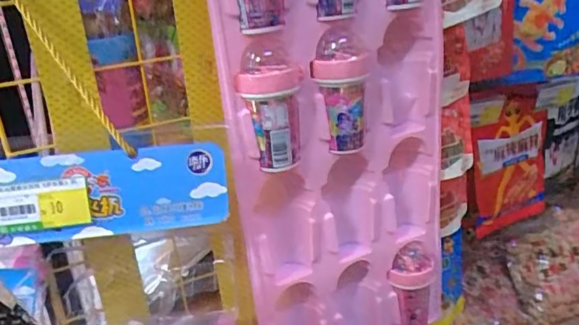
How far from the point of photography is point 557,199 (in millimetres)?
1224

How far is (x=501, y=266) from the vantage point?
1062 mm

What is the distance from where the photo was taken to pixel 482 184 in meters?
0.89

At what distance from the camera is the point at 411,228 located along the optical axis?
0.58 metres

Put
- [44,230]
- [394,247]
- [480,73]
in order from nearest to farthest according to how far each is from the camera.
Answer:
[44,230] → [394,247] → [480,73]

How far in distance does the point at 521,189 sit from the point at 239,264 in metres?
0.62

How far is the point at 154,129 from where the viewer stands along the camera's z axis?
457mm

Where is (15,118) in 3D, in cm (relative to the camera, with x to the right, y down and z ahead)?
(-22.0, -3.5, 41.2)

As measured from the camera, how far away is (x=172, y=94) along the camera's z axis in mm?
520

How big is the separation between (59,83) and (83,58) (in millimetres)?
27

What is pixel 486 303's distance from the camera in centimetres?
101.0

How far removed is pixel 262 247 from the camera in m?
0.48

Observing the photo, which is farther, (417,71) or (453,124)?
(453,124)

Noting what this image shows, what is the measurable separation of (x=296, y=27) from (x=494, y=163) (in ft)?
1.81

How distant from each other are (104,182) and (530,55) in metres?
0.66

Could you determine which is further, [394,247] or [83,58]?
[394,247]

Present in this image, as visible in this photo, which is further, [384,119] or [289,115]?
[384,119]

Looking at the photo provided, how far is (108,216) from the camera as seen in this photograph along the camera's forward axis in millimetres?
408

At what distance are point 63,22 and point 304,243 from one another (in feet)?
0.96

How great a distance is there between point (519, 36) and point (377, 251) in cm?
42.6

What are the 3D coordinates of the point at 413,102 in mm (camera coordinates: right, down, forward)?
(127, -61, 525)

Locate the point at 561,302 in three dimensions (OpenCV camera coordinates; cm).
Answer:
(54.0, 27.8, 101.9)

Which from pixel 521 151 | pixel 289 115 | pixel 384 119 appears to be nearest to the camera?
pixel 289 115
